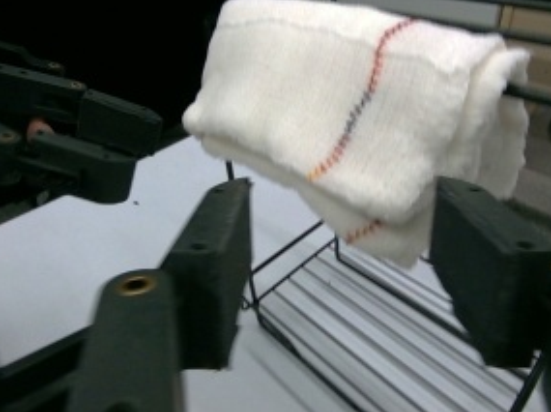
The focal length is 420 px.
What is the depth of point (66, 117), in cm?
22.0
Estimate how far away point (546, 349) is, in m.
0.07
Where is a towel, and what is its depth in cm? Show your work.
Location: (350, 101)
Opposite edges: (325, 220), (397, 16)
Size in pixels = sqrt((397 - 325)^2 + (220 - 16)^2) = 216 px
True size ≈ 8.0 cm
Distance = focal length * true size / size in pixels = 420 * 8.0 / 216 = 15.6 cm
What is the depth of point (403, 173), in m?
0.14
